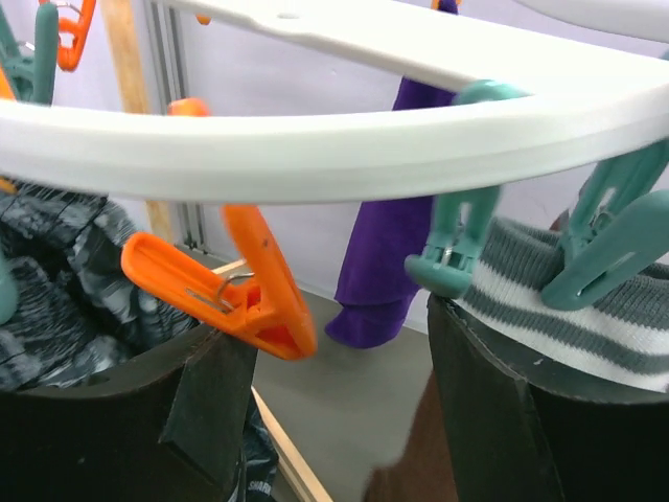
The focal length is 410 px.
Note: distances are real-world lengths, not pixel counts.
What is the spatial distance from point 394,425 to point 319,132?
0.474 meters

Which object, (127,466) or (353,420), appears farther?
(353,420)

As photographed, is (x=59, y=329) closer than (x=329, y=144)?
No

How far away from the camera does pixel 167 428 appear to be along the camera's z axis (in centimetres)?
7.5

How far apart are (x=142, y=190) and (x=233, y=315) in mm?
42

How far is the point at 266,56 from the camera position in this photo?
0.533 meters

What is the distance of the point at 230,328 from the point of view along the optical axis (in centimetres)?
10.1

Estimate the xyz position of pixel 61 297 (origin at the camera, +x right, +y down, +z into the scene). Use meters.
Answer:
(-0.118, 0.019, 0.172)

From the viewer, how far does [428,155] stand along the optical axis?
0.236ft

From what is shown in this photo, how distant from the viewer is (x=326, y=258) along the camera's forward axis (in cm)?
62.9

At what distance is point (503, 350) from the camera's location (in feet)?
0.302

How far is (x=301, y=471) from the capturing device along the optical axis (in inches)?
15.40

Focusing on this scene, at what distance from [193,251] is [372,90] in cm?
42.3

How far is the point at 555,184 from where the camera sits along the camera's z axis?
47.9 cm

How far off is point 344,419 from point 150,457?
44.1cm

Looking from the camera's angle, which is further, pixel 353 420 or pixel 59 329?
pixel 353 420

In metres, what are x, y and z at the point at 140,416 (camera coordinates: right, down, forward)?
(-0.032, 0.026, 0.065)
